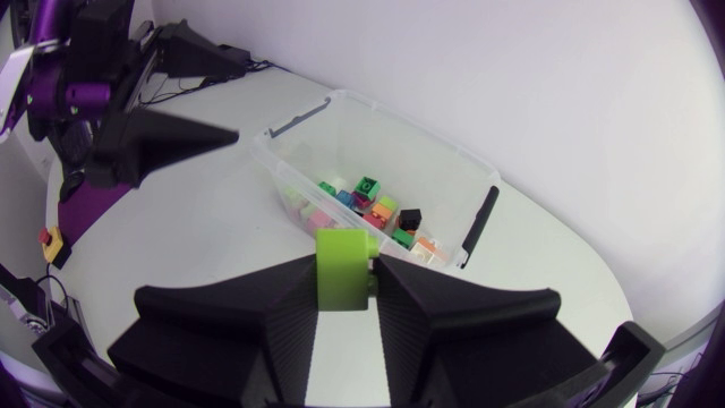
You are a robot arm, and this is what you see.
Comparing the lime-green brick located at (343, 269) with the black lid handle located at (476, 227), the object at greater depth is the black lid handle.
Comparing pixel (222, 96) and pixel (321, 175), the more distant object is pixel (222, 96).
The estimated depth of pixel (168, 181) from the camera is 471 mm.
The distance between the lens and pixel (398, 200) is 439 mm.
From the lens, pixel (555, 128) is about 401 mm away.
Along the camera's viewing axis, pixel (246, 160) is 525 mm out.
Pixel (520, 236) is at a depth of 447 mm.
